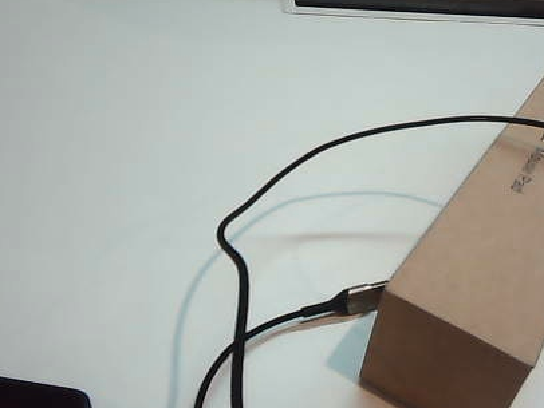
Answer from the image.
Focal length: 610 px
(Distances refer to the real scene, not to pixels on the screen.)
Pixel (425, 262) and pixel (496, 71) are 35.2 cm apart.
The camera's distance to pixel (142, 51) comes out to 53.5 cm.
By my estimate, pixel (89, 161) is 41.6 cm from the camera.
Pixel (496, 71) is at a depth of 54.9 cm.
